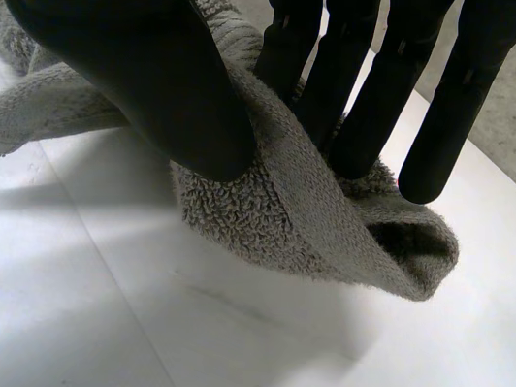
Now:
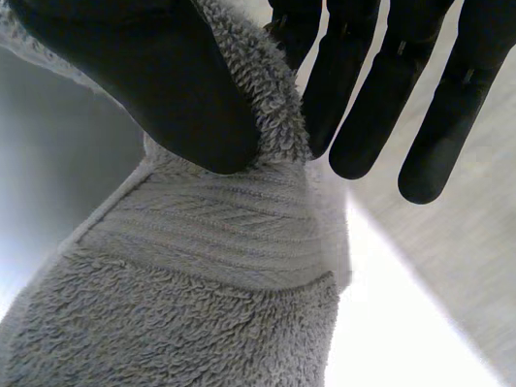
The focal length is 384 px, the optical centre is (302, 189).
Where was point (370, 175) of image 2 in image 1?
[488, 100]
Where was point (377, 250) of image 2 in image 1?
[504, 178]
